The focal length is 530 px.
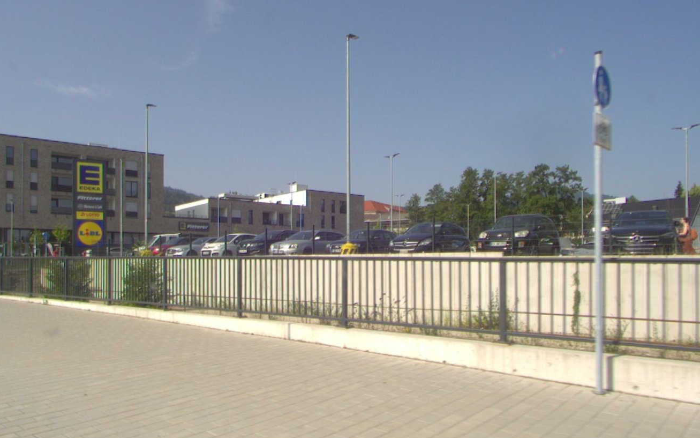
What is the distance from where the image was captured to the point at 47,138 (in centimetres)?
7258

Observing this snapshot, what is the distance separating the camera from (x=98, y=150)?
77.0 meters

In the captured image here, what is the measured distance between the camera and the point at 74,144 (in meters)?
75.0

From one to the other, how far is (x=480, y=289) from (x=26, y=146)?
244 feet

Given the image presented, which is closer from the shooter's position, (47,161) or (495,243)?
(495,243)

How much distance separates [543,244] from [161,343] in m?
10.9

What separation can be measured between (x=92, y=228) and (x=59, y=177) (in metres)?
41.8

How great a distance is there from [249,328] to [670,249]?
1048 cm

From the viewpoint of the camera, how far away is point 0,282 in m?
16.9

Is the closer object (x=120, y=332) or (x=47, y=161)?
(x=120, y=332)

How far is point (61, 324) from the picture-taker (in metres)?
9.90

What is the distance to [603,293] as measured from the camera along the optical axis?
45.6ft

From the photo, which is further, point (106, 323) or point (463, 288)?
point (463, 288)

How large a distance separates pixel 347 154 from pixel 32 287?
11321mm

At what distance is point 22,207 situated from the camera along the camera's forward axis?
69.9m

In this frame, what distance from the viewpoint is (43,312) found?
38.7 ft

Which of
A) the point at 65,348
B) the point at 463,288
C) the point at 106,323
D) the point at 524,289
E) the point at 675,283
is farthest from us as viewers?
the point at 463,288

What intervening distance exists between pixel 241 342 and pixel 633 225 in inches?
418

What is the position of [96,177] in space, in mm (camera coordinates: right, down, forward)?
(-20401, -3192, 41357)

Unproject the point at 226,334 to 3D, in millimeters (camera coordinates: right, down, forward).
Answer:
(-2130, 1912, 8838)

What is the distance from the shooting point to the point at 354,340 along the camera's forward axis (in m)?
7.47

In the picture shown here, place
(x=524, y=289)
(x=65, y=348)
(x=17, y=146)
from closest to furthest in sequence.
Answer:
(x=65, y=348) → (x=524, y=289) → (x=17, y=146)

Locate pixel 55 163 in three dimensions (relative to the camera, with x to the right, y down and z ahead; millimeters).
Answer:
(-42071, -7570, 73070)
